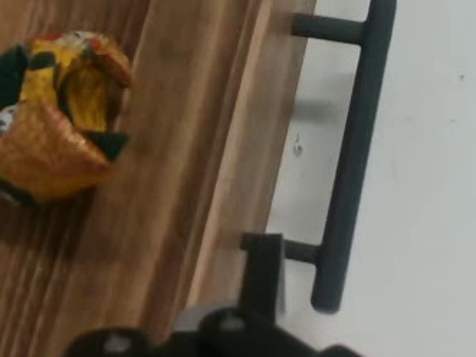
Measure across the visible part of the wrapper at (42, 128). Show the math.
Real size ≈ 7.4 cm
Endpoints: (36, 207), (50, 34)
Apparent size = sqrt((50 - 36)^2 + (207 - 34)^2) = 174 px
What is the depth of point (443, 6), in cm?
55.4
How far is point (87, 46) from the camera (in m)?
0.355
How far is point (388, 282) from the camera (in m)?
0.492
